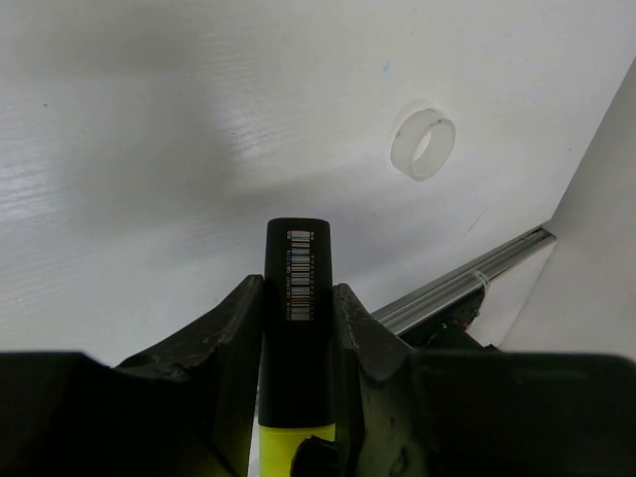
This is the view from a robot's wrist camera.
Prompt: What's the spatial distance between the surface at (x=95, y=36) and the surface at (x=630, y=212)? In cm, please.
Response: Approx. 69 cm

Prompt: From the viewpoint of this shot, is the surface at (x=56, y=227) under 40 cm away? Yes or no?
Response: Yes

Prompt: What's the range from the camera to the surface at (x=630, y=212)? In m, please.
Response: Approx. 0.59 m

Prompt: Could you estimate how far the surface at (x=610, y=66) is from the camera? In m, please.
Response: Approx. 0.46 m

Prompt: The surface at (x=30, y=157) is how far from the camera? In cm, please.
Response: Approx. 17 cm

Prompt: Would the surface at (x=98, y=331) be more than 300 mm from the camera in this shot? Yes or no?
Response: No

